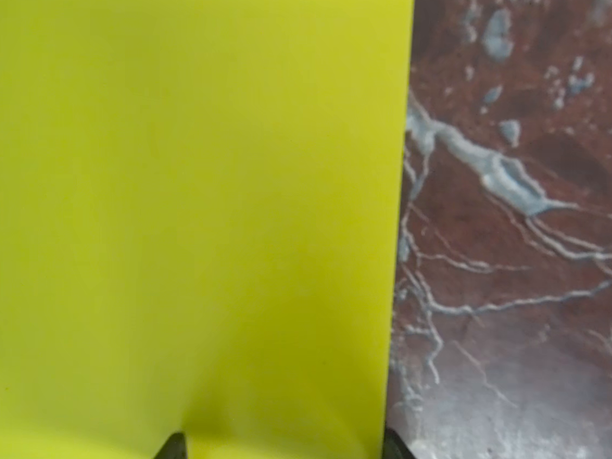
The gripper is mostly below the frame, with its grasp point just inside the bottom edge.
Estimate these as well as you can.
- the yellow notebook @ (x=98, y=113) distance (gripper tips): 9cm
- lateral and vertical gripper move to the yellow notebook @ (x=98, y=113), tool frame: left by 4cm; up by 7cm
